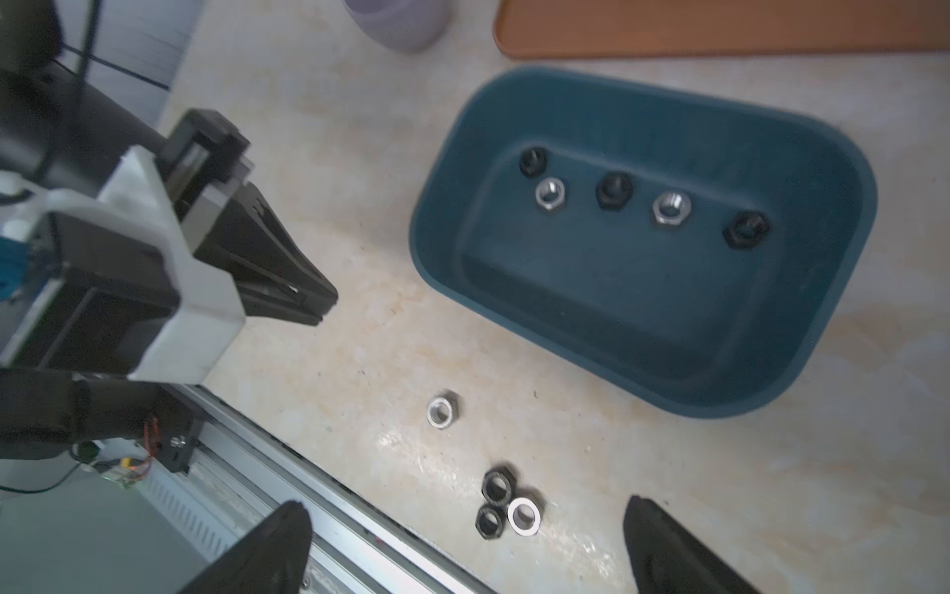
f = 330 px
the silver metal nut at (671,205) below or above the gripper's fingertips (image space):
above
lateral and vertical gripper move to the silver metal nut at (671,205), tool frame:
14.6 cm to the right / 4.6 cm up
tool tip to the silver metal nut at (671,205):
24.5 cm
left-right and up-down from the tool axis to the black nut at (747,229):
18.4 cm to the right / 3.6 cm up
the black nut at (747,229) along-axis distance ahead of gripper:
16.1 cm
